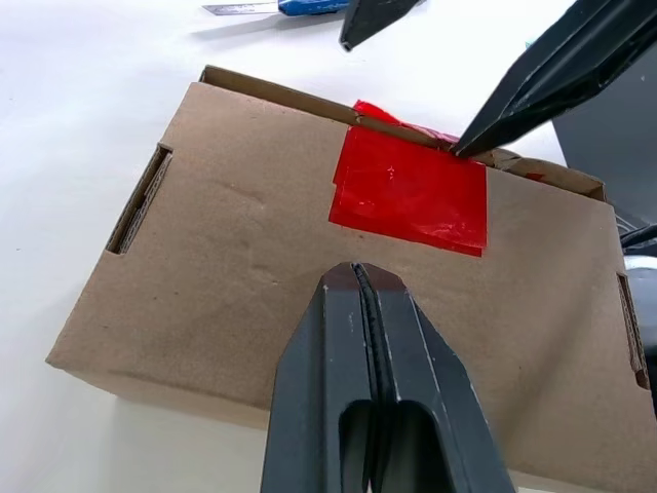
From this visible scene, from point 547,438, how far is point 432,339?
0.169 ft

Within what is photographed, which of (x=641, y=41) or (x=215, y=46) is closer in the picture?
(x=641, y=41)

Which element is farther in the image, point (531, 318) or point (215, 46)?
point (215, 46)

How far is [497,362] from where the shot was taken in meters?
0.10

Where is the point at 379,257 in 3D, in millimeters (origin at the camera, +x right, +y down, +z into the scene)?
(14, 2, 107)

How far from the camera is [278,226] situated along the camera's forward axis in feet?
0.34

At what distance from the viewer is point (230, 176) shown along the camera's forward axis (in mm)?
108

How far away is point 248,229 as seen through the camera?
0.10 metres

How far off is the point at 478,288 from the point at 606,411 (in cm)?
4.2

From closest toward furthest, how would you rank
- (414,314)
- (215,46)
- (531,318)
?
(414,314) < (531,318) < (215,46)

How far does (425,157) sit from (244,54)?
5.31 inches

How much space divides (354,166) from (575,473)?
9.4 cm

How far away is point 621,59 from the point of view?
98 millimetres

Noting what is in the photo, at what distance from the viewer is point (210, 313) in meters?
0.09

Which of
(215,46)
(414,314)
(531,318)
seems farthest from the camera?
(215,46)

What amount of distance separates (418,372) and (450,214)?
0.07 meters

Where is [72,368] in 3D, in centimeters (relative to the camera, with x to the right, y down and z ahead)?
(-5.1, 2.4, 8.1)

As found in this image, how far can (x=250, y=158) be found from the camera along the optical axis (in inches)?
4.39

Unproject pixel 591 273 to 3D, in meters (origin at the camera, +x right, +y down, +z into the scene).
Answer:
(0.077, 0.008, 0.116)

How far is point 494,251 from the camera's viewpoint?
4.45 inches

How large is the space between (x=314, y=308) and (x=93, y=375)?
4.7 centimetres

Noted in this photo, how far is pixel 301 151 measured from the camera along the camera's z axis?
0.12 m

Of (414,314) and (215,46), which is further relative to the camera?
(215,46)
